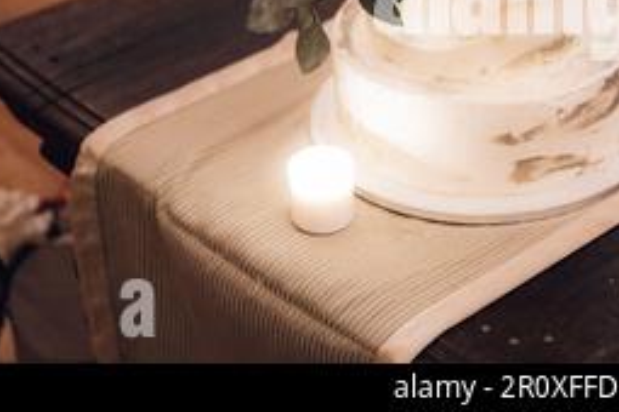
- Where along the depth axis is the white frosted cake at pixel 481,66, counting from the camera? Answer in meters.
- 1.76 m.
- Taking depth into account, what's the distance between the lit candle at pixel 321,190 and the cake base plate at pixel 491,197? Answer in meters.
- 0.15 m.
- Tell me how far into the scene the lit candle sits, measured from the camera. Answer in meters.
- 1.77 m.
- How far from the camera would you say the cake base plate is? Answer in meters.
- 1.82 m.
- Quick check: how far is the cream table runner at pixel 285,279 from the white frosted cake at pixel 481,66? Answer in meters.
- 0.24 m.
